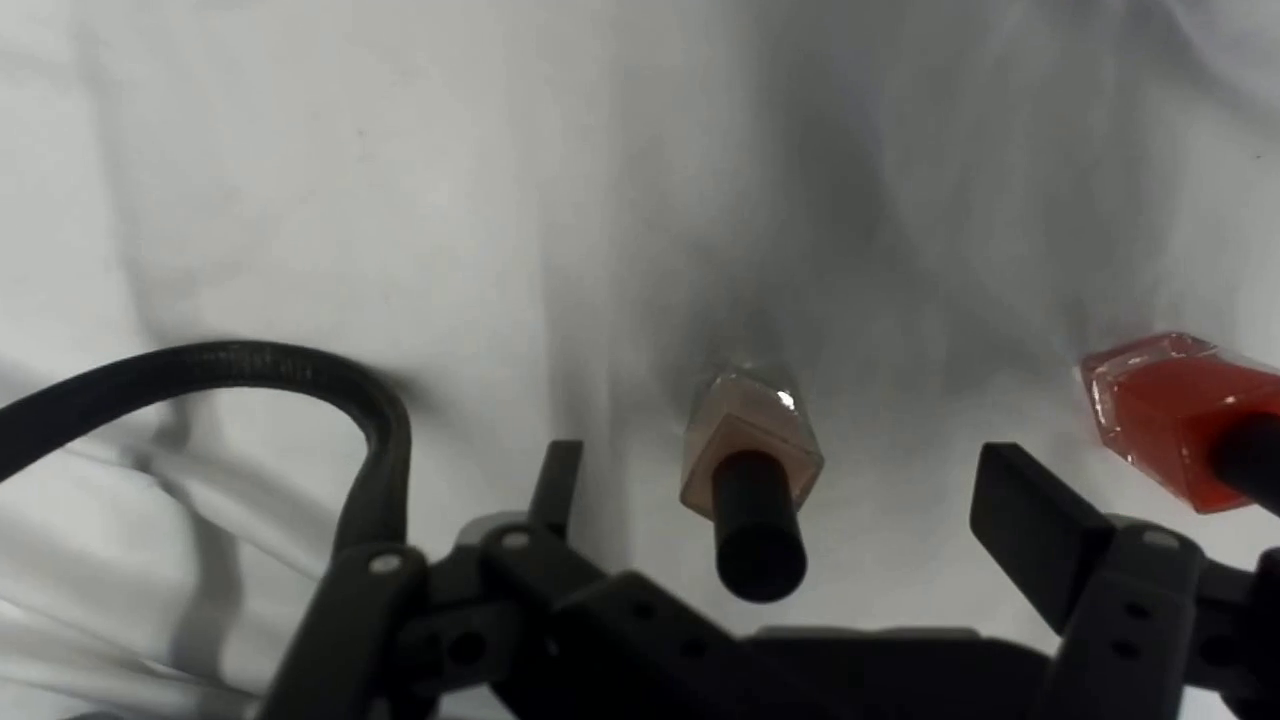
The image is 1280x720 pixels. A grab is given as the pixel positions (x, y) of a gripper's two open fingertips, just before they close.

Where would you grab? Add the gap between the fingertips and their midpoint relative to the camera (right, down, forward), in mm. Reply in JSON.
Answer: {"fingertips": [[668, 501], [839, 486]], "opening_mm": 39, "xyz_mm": [25, 30, 169]}

